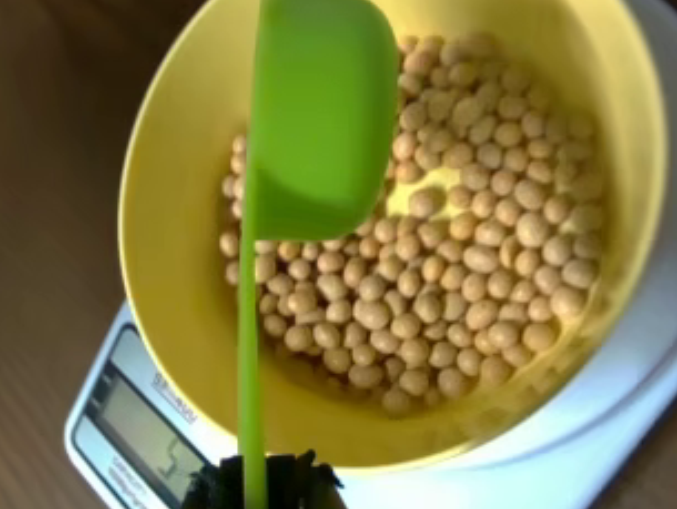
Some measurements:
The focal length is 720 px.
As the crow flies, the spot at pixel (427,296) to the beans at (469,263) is 1.2 centimetres.
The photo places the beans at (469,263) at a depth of 17.6 centimetres.
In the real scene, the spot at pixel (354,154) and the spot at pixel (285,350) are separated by 7.4 centimetres, point to point.
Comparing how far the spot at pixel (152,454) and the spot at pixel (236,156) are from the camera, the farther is the spot at pixel (152,454).
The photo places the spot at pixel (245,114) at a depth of 19.3 centimetres.
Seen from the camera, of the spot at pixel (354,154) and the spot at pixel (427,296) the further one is the spot at pixel (427,296).
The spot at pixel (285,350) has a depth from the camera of 18.4 centimetres.
